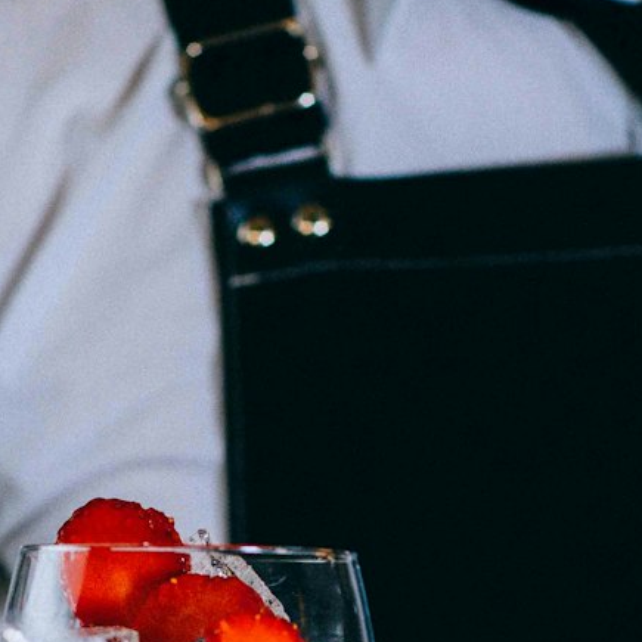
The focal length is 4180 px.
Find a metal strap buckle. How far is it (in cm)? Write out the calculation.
Position in the image: (269, 105)
Endpoints: (176, 101), (319, 52)
Size in pixels = sqrt((319 - 176)^2 + (101 - 52)^2) = 151 px
Actual size: about 4.5 cm
Distance = focal length * actual size / size in pixels = 4180 * 4.5 / 151 = 124.6 cm
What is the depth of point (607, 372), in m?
1.215
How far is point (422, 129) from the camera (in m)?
1.303
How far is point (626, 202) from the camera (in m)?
1.215
